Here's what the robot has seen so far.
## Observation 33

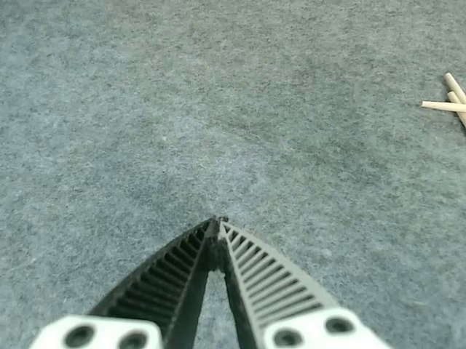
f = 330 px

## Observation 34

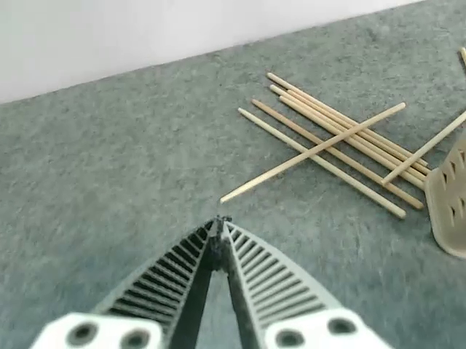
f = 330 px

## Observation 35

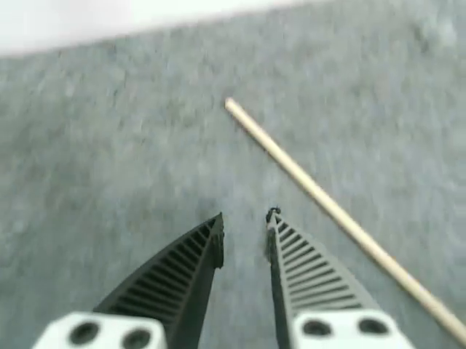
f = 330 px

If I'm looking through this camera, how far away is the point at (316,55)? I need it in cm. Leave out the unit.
20.3
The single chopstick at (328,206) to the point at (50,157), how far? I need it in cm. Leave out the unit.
16.2
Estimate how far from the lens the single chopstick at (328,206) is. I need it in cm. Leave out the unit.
16.9
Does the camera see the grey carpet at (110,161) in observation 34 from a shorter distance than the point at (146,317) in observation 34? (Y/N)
N.
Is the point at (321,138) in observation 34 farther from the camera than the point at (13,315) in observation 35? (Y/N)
Y.
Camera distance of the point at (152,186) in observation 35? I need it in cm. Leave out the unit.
18.4
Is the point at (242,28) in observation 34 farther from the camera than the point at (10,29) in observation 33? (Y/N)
Y.
